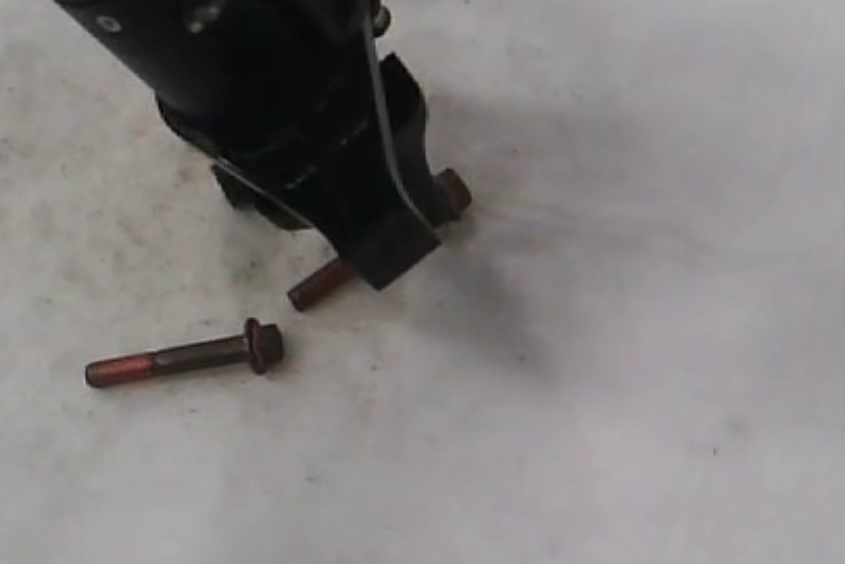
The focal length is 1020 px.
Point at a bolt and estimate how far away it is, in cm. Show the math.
Position in the image: (259, 347)
Edges: (107, 360), (282, 345)
Span in pixels = sqrt((282 - 107)**2 + (360 - 345)**2) = 176 px
Real span ~ 6.6 cm
Distance = focal length * real span / span in pixels = 1020 * 6.6 / 176 = 38.2 cm
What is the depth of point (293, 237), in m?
0.380
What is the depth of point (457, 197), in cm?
35.8
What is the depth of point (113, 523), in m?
0.356
